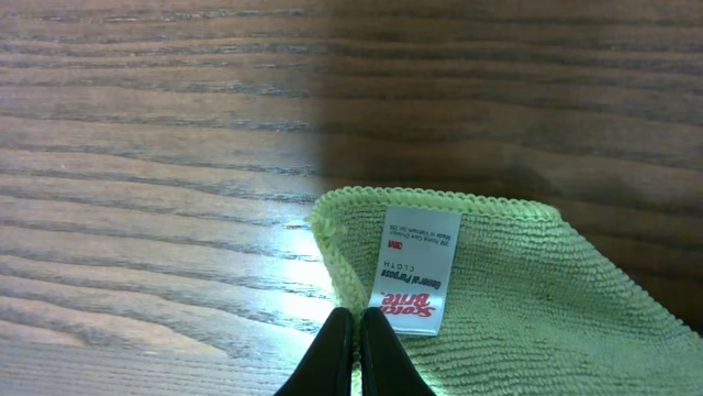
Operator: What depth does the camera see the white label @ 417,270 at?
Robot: 10.6 centimetres
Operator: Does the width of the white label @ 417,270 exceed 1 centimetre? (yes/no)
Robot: Yes
